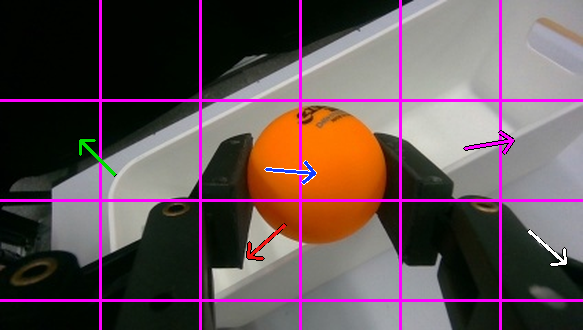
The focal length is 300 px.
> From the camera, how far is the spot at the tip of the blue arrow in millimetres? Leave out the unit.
81
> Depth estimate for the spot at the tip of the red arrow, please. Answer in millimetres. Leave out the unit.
232
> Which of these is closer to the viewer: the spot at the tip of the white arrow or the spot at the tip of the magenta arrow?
spot at the tip of the white arrow
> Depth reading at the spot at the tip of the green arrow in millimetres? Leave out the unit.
1142
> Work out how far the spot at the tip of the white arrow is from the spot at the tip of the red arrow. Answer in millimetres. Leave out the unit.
200
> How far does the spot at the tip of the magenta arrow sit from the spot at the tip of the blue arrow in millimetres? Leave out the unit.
103
